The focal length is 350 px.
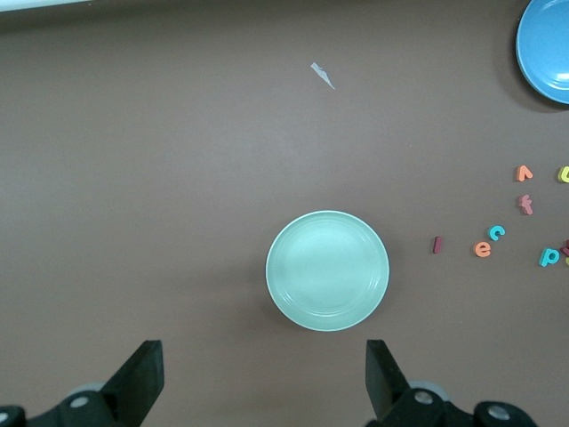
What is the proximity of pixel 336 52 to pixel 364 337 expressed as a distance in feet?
1.558

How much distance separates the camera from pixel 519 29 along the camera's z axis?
52.7cm

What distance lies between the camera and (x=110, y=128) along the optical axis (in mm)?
563

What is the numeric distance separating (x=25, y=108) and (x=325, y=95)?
0.493 m

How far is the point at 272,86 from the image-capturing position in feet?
1.827

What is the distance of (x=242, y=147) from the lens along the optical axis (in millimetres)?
564

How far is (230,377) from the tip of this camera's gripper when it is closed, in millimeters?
486

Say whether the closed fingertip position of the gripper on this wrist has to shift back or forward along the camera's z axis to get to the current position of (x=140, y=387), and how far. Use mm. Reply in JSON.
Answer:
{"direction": "back", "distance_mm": 38}

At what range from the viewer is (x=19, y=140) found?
1.854ft

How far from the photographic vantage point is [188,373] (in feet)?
1.940

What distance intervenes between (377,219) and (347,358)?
0.243m

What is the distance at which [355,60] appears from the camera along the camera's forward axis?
0.553 m

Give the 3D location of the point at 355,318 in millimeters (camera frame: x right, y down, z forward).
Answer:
(111, 165, 560)

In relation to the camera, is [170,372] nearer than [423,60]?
No

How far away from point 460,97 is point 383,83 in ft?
0.417

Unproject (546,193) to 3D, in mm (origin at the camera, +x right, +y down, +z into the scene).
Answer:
(429, -40, 566)

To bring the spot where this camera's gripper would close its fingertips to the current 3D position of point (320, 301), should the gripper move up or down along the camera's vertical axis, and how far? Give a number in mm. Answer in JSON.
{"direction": "down", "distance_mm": 77}

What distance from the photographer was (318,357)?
58.8 centimetres

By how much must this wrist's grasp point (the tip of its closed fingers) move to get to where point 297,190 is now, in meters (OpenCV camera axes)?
(0.027, -0.106, 0.404)

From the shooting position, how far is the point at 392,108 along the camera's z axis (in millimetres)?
558

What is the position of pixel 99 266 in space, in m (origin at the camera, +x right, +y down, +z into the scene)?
(-0.318, 0.083, 0.579)

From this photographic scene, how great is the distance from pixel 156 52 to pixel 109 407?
57.5 centimetres

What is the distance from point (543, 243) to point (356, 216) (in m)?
0.319
